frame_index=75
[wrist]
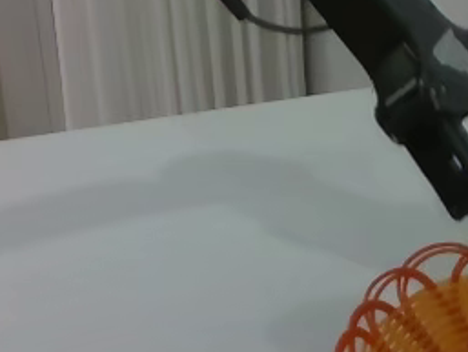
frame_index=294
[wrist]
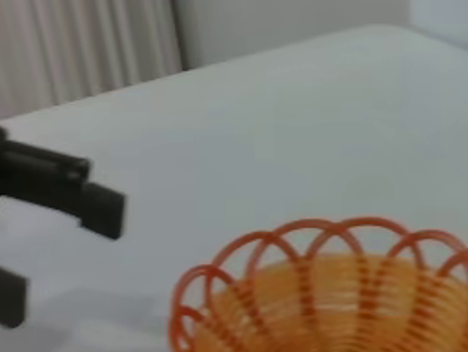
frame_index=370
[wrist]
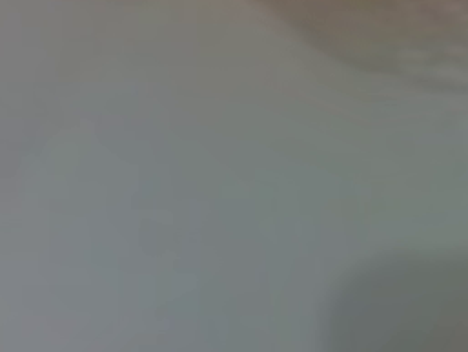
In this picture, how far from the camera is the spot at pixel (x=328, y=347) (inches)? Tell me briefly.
About 8.5 inches.

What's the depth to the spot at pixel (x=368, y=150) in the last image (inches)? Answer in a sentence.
Its depth is about 9.2 inches.

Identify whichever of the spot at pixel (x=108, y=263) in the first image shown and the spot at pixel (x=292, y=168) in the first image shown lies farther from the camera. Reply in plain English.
Farther: the spot at pixel (x=292, y=168) in the first image shown

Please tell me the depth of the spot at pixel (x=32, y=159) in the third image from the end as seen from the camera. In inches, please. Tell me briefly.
Looks like 28.7 inches.

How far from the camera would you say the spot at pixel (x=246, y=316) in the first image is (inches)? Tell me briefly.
Somewhere near 19.8 inches.

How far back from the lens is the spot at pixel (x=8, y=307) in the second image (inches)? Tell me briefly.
Estimated at 15.0 inches.

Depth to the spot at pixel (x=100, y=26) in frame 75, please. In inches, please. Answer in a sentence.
It's roughly 70.1 inches from the lens.

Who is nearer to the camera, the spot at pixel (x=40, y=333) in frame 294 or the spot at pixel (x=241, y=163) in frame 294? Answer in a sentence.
Pretty sure it's the spot at pixel (x=40, y=333) in frame 294.

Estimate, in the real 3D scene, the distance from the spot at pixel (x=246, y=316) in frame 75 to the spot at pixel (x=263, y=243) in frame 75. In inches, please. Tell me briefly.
About 3.1 inches apart.

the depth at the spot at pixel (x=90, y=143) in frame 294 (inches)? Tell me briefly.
Roughly 27.9 inches from the viewpoint.

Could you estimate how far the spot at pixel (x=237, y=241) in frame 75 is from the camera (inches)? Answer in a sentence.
I'd say 22.8 inches.

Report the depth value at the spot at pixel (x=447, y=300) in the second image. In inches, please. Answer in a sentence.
I'd say 16.3 inches.

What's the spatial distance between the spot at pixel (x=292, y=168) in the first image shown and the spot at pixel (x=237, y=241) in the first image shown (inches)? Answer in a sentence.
That's roughly 4.3 inches.

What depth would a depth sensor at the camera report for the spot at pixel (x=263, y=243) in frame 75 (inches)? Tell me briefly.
22.6 inches from the camera.

